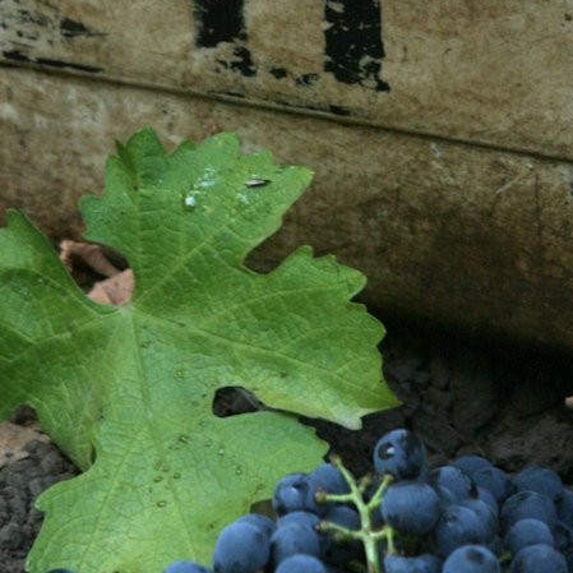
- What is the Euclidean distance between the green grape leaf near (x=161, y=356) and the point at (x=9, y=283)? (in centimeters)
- 4.1 cm
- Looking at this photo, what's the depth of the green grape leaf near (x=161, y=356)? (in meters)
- 0.719 m
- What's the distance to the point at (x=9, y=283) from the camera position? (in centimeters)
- 73.2 cm
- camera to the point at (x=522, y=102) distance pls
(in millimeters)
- 736 mm
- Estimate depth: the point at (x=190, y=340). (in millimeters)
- 720 mm
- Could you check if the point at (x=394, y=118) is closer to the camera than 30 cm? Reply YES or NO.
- NO
